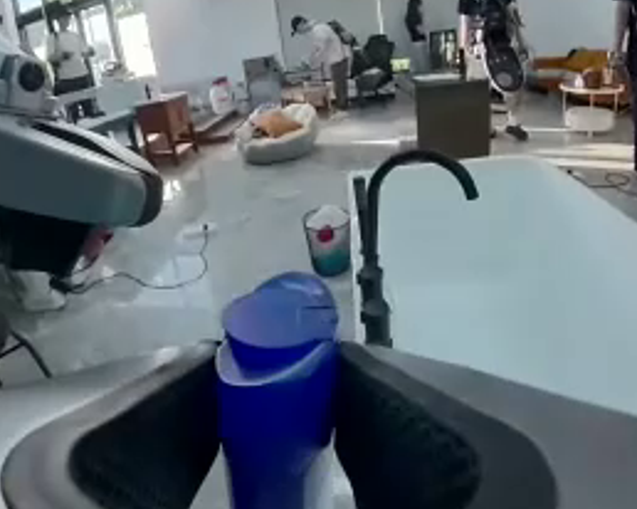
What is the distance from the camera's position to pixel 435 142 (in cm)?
226.9

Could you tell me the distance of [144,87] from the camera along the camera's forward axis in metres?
3.641

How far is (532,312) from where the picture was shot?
4.061 feet

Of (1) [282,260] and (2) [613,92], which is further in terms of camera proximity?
(2) [613,92]

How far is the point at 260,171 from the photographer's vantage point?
335.7cm

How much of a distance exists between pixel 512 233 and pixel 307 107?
115.89 inches

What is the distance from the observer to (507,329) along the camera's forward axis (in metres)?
1.240

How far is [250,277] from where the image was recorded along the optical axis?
1.947 metres

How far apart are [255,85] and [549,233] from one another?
515.0 cm

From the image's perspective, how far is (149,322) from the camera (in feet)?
5.542

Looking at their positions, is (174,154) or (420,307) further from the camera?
(174,154)

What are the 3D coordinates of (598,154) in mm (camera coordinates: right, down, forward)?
(2379, -715, 2719)

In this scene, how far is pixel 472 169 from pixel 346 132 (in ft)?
10.197

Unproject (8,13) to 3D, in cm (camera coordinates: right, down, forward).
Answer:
(-634.0, -459.0, 499.8)

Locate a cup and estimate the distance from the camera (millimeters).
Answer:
(332, 243), 1889 millimeters

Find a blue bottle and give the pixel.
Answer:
(280, 495)

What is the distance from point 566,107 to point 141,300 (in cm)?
422.7

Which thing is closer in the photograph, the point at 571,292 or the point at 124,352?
the point at 571,292

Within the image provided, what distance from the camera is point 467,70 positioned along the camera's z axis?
2.150m
